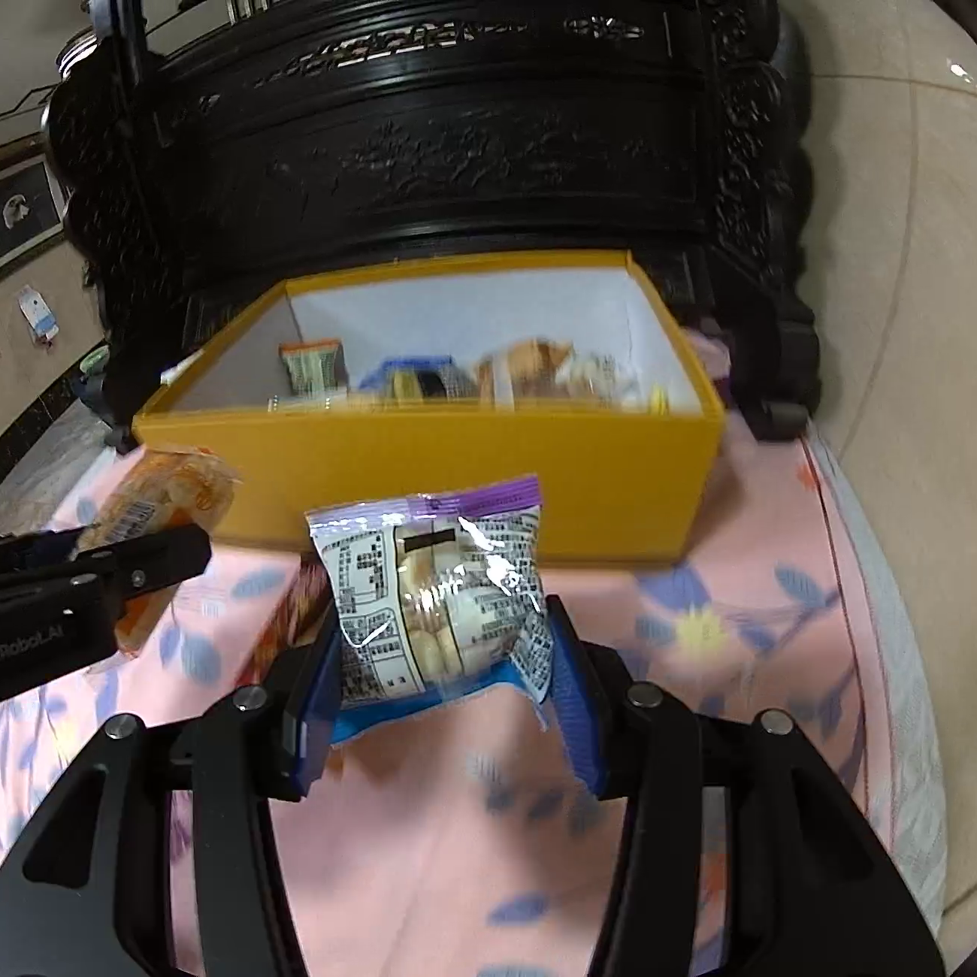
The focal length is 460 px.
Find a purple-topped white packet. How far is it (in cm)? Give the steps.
Position in the image: (439, 598)
Edges: (418, 495), (450, 697)
Size in pixels = sqrt((450 - 418)^2 + (697 - 495)^2) = 205 px
Real size: about 5.5 cm
Depth = focal length * real size / size in pixels = 460 * 5.5 / 205 = 12.3 cm
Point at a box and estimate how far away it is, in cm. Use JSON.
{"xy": [623, 476], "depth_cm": 19.8}
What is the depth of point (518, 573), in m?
0.121
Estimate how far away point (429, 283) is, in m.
0.368
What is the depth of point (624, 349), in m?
0.376
